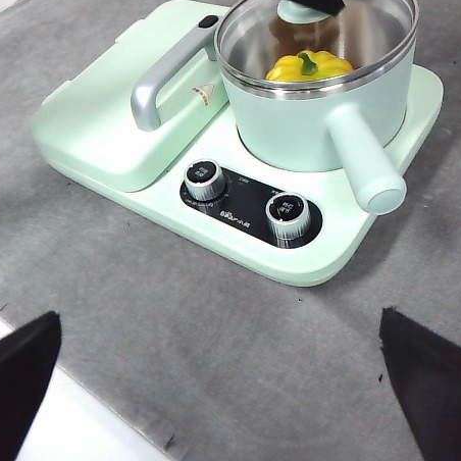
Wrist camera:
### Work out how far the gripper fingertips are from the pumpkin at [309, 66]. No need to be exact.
Around 0.31 metres, I'd say.

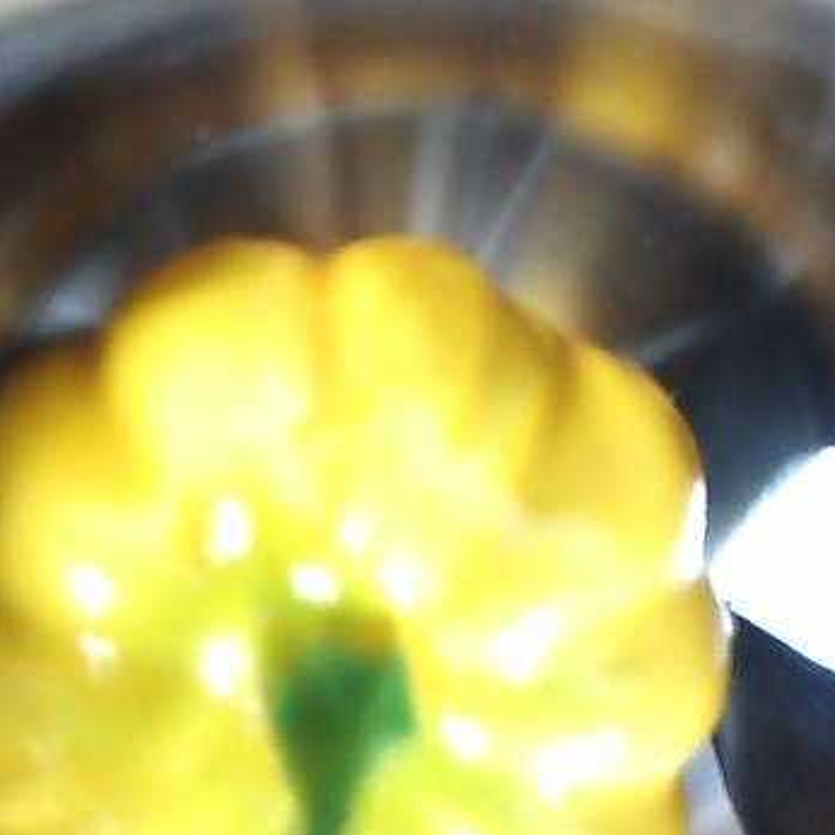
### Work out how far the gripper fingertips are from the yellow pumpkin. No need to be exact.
Around 0.04 metres, I'd say.

